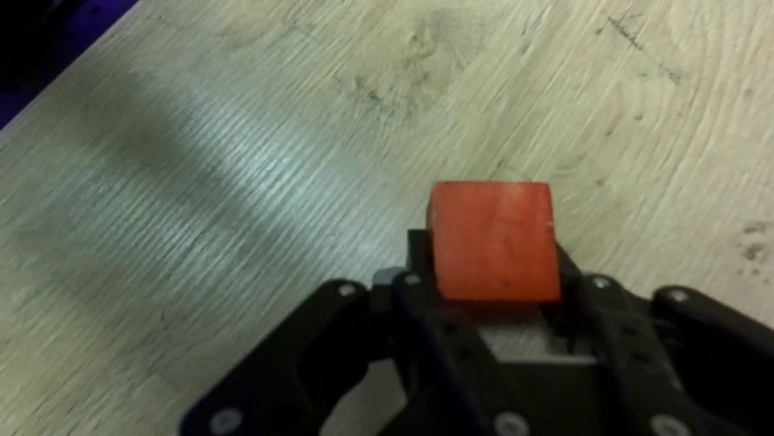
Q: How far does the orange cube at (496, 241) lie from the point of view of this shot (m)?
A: It's roughly 0.141 meters from the lens.
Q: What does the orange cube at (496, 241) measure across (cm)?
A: Roughly 3.9 centimeters.
